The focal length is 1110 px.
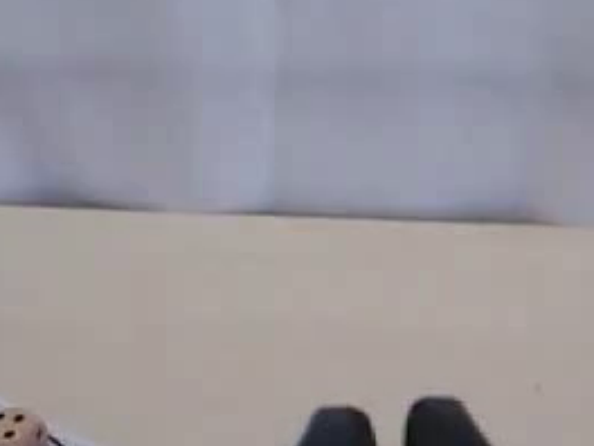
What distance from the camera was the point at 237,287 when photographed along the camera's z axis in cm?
73.6

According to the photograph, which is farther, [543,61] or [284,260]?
[284,260]

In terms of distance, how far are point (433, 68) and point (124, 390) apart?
0.922 ft

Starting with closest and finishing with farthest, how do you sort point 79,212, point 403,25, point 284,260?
point 403,25
point 284,260
point 79,212

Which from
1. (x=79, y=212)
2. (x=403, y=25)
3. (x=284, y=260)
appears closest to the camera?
(x=403, y=25)

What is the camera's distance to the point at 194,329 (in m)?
0.702

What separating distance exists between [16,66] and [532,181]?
0.359 metres

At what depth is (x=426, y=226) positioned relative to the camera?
30.75 inches

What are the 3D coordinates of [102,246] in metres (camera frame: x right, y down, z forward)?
(-0.136, 0.017, 0.780)

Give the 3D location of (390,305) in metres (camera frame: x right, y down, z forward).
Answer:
(0.060, 0.053, 0.712)

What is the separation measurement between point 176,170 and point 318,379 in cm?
21.1

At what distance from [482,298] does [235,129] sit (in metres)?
0.205

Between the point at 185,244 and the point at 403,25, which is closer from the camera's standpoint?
the point at 403,25

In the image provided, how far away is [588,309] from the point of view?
0.698 meters

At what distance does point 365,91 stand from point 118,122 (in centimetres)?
17.5

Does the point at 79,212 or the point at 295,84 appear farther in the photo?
the point at 79,212

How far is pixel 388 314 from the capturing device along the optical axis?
70.4cm

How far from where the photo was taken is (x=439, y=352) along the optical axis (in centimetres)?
67.3

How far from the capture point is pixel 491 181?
763 mm

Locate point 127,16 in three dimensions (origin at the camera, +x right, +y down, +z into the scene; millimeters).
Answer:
(-109, -133, 723)

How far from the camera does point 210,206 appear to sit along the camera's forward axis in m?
0.807

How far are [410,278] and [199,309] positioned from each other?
14.1 centimetres

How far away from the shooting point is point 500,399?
638 millimetres
